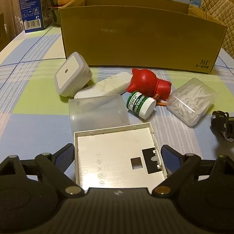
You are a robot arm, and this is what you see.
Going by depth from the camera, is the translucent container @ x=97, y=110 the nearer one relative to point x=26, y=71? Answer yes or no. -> Yes
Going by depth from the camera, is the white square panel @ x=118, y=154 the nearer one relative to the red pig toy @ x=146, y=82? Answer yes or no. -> Yes
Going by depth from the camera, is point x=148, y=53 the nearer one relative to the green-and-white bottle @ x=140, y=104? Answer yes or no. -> No
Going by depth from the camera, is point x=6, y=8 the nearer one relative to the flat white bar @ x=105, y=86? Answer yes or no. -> No
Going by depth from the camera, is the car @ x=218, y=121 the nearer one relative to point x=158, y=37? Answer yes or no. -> Yes
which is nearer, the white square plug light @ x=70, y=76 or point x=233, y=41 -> white square plug light @ x=70, y=76
